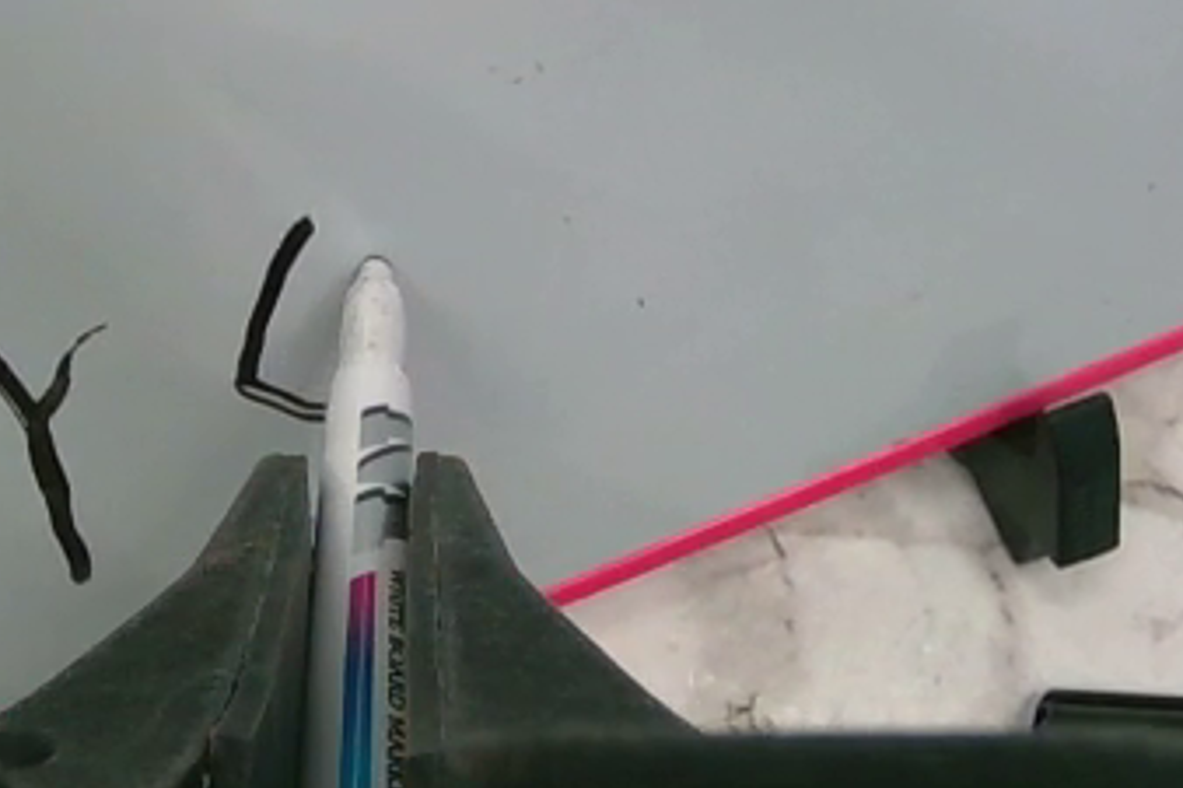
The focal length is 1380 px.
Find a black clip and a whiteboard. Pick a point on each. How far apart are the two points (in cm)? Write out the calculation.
Black clip: at (1044, 471), depth ≈ 23.9 cm
Whiteboard: at (796, 85), depth ≈ 19.8 cm
Offset across the image ≈ 8.1 cm
Depth offset = 23.9 − 19.8 = 4.1 cm
Total distance = √(offset across the image² + depth offset²) = √(8.1² + 4.1²) = 9.1 cm
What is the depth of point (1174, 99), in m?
0.222
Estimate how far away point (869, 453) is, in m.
0.245
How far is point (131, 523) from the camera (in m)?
0.204
